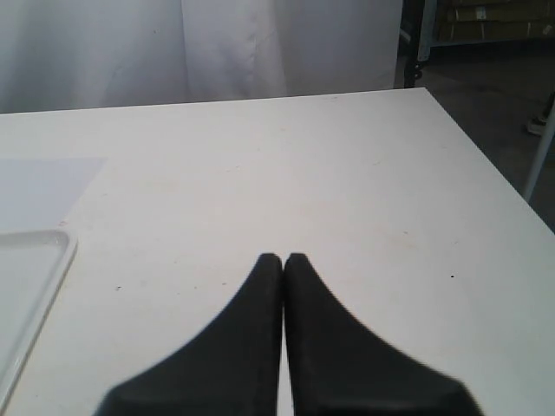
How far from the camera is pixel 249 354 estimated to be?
2.66 inches

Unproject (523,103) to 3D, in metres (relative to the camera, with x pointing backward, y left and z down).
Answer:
(-2.452, -1.401, -0.496)

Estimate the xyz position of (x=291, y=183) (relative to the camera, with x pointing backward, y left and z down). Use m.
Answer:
(-0.474, -0.017, -0.008)

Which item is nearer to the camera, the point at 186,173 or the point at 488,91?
the point at 186,173

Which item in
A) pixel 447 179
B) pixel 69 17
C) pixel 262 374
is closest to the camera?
pixel 262 374

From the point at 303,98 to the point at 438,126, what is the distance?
0.694 feet

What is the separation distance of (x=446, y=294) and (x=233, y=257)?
17.6 cm

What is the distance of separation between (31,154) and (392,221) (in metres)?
0.453

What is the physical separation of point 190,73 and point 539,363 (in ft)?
2.380

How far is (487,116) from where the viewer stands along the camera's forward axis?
232.9 cm

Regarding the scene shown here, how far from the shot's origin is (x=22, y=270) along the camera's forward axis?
0.373 m

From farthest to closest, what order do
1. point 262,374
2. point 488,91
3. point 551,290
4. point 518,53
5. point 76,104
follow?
point 518,53, point 488,91, point 76,104, point 551,290, point 262,374

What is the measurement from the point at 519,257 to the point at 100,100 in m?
0.758

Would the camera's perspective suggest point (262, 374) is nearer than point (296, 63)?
Yes

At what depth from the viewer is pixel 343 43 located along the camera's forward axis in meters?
0.888

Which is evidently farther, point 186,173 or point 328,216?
point 186,173

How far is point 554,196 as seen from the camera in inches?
62.42

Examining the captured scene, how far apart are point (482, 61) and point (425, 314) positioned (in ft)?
10.594

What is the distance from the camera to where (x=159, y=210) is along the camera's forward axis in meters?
0.442

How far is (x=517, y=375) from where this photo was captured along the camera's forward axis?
275mm

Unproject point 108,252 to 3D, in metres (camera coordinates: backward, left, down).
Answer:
(-0.390, 0.152, 0.056)

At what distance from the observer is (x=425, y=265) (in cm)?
36.1

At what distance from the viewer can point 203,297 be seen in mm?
341
